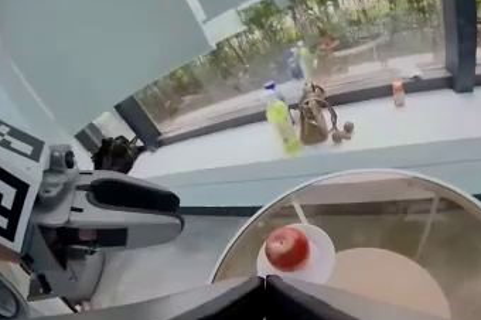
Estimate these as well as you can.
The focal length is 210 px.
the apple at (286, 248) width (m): 0.080
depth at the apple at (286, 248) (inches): 14.3
